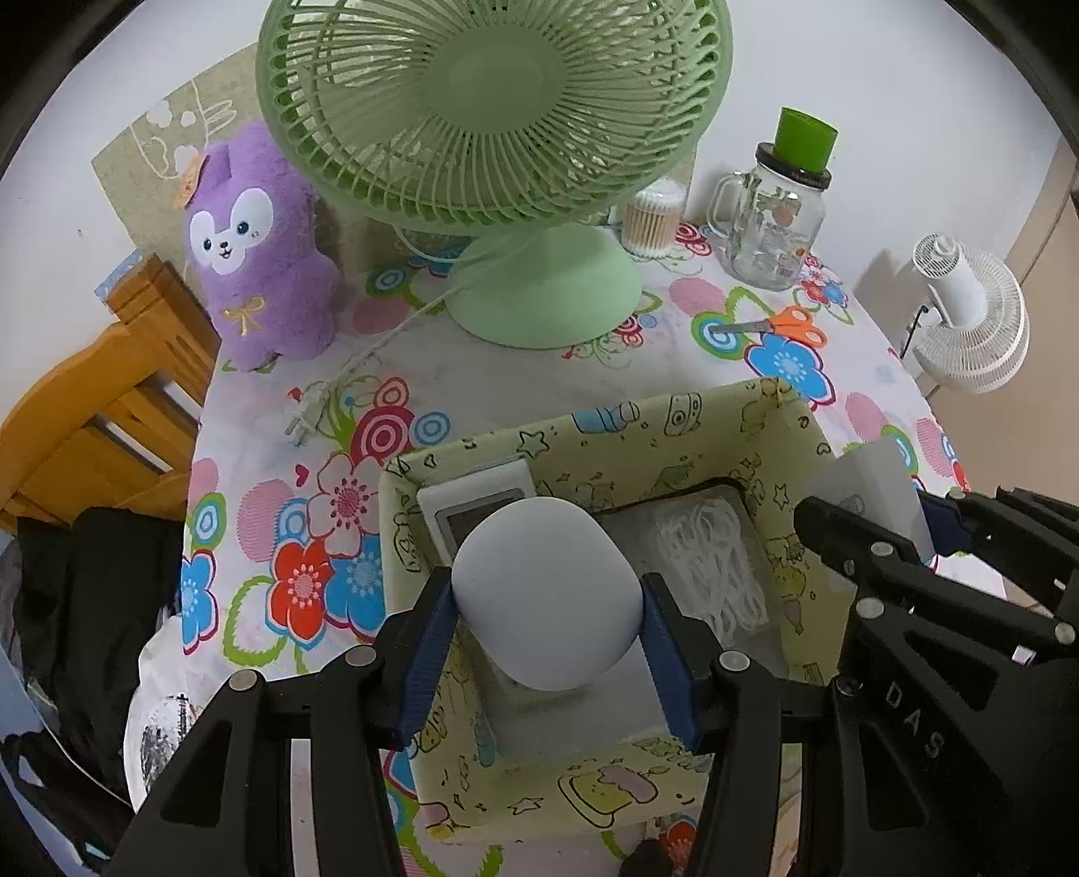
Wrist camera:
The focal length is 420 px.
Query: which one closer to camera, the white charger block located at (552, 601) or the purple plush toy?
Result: white charger block
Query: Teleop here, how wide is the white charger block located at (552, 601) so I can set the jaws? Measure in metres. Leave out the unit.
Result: 0.046
